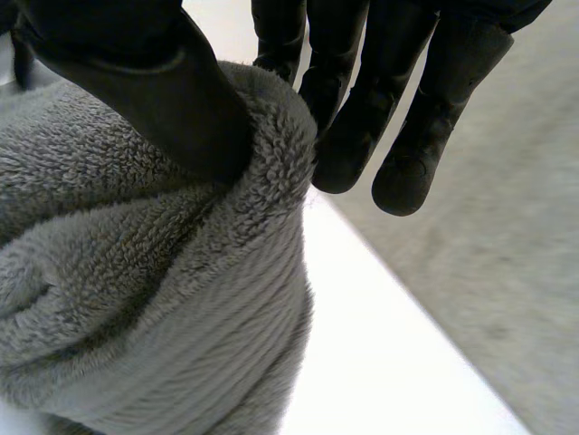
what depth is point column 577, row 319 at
Approx. 534 millimeters.
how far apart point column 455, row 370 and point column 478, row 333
Approx. 91 millimeters.
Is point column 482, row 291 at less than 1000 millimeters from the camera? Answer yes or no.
Yes.
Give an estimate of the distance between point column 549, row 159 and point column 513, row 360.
Approx. 332 millimeters.
